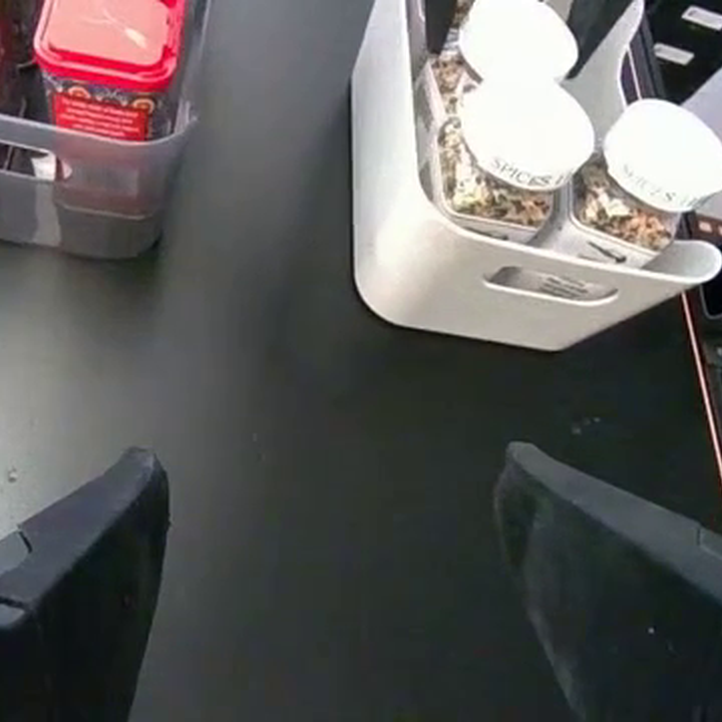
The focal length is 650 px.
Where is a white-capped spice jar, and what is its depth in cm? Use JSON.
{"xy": [516, 141], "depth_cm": 22.1}
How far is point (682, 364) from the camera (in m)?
0.350
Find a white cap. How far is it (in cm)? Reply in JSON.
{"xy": [662, 151], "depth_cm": 23.6}
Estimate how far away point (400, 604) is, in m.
0.258
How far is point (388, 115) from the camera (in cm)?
29.0
